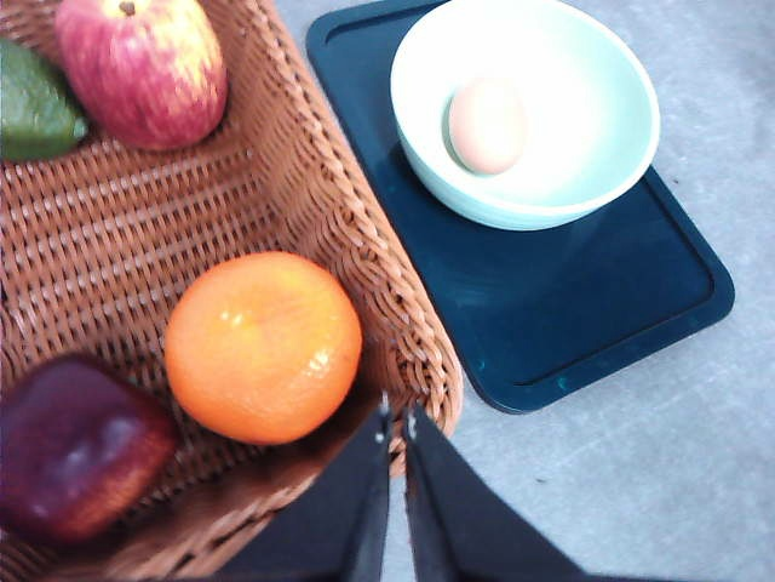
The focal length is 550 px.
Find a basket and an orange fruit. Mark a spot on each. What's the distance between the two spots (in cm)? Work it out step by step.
Basket: at (112, 227), depth ≈ 27.4 cm
Orange fruit: at (262, 340), depth ≈ 20.3 cm
Offset across the image ≈ 10.5 cm
Depth offset = 27.4 − 20.3 = 7.1 cm
Straight-line distance = √(offset across the image² + depth offset²) = √(10.5² + 7.1²) = 12.7 cm
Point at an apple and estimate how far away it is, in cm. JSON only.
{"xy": [143, 67], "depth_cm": 23.9}
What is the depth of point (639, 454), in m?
0.279
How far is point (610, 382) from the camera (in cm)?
29.2
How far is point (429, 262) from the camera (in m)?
0.302
